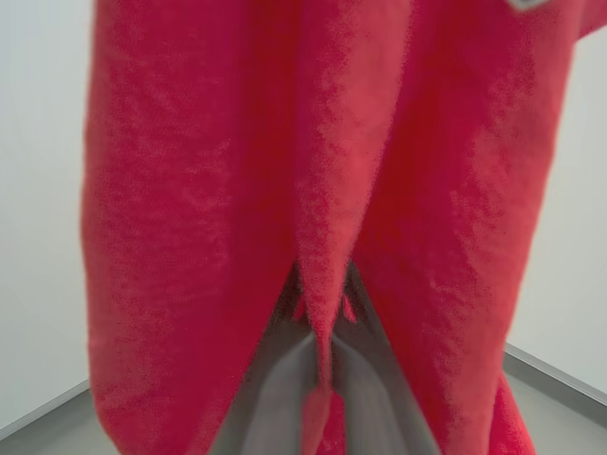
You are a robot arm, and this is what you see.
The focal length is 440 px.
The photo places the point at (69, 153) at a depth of 51.2 centimeters.
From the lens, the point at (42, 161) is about 50.0 centimeters away.
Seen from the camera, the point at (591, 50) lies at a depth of 47.7 centimeters.
